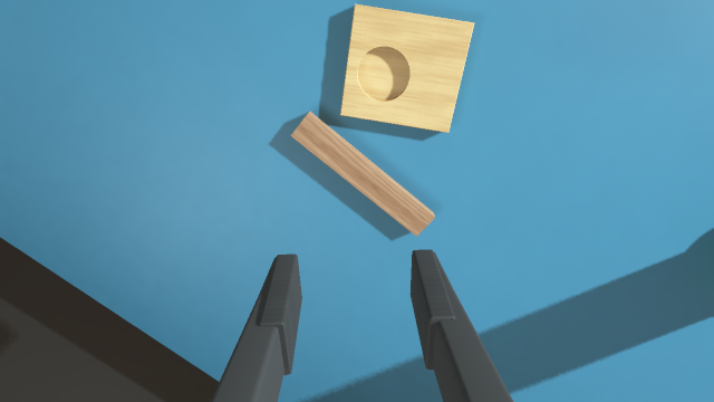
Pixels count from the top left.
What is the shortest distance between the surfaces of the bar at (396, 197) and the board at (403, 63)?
0.5 inches

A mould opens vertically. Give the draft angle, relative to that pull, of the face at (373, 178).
89 degrees

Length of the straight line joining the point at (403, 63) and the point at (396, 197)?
3.8 inches

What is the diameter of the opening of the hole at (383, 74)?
1.4 inches

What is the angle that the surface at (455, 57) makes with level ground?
0 degrees

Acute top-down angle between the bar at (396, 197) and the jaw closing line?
41 degrees

